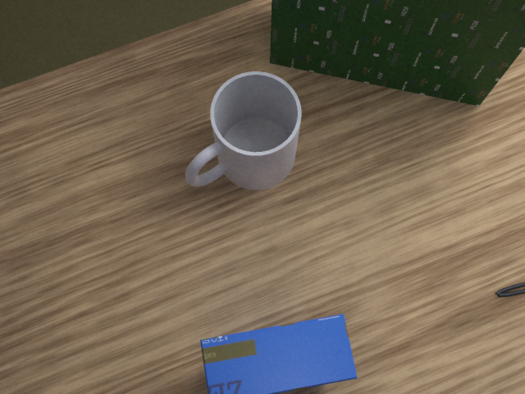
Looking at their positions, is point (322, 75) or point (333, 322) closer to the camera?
point (333, 322)

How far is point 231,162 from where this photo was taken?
0.541 m

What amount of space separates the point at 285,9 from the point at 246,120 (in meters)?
0.116

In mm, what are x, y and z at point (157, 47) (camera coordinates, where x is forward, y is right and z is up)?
(636, -103, 147)

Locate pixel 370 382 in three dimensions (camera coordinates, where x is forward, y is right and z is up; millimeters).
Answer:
(547, 91, -157)

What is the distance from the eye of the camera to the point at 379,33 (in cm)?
53.8

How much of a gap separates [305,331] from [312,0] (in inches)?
10.62

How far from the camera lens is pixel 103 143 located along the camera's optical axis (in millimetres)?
607

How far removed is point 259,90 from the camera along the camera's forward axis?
0.554 m

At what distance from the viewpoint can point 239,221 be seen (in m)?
0.586

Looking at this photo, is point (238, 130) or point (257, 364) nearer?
point (257, 364)

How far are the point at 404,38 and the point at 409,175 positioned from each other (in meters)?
0.128

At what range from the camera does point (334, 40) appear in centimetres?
56.5

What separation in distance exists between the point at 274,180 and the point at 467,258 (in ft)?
0.608

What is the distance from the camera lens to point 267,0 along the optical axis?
651 mm

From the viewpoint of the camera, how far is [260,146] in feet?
1.977

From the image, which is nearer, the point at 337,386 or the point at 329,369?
the point at 329,369

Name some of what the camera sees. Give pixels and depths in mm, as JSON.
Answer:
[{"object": "box", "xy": [279, 358], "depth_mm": 382}]
